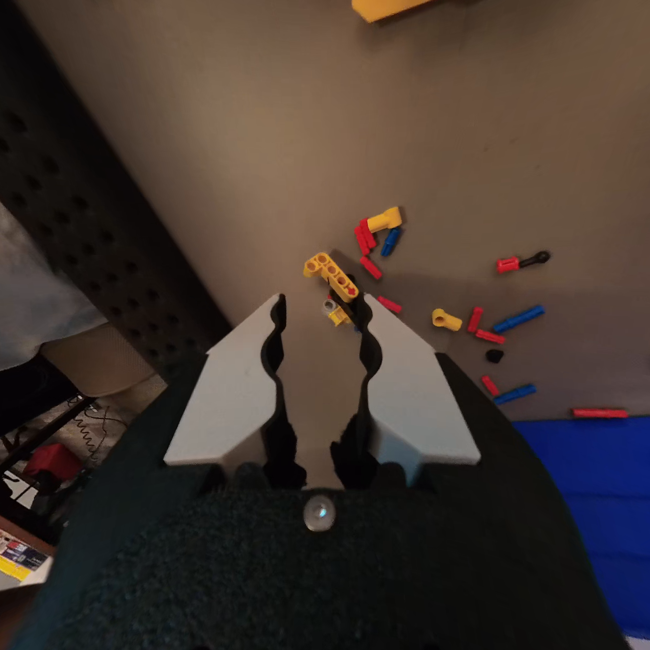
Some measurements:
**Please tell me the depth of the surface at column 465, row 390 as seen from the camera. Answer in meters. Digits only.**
0.079

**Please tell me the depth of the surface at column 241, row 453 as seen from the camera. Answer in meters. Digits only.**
0.065

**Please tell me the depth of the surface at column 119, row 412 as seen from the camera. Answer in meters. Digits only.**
2.010

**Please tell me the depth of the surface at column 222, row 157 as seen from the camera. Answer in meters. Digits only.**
0.147

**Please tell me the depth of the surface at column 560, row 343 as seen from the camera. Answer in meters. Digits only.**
0.149

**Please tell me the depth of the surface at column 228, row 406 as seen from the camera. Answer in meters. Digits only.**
0.075

